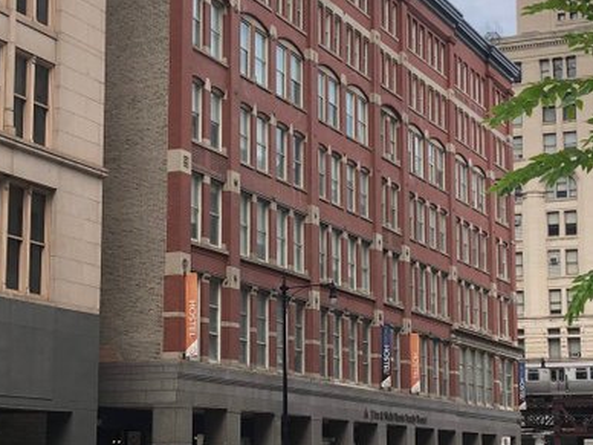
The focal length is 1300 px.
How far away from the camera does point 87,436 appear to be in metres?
46.9

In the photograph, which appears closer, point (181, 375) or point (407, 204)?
point (181, 375)

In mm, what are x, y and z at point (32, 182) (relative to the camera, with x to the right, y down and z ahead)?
(-9196, -1386, 45158)

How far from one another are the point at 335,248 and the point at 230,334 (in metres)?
13.8

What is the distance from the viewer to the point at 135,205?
55.0 metres

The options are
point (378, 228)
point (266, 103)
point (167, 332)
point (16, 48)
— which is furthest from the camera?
point (378, 228)

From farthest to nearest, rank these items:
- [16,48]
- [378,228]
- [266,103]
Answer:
[378,228] > [266,103] > [16,48]

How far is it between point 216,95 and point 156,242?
828 cm

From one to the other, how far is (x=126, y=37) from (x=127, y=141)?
467 centimetres

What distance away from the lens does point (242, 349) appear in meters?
59.3

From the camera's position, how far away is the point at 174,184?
2148 inches

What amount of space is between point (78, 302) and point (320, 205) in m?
23.6

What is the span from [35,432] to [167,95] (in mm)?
15080

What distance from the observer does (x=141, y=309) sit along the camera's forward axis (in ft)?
177

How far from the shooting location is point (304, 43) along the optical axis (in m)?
68.3

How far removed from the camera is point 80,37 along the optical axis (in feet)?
158

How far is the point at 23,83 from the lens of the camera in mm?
45697

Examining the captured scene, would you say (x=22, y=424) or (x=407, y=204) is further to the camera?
(x=407, y=204)

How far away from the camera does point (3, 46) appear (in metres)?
44.5

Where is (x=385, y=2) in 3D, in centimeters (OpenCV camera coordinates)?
(544, -1345, 8015)

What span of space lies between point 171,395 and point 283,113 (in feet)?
60.0

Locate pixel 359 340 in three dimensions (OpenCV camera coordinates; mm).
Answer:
(3512, 6549, 72585)

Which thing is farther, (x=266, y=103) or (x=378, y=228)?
(x=378, y=228)
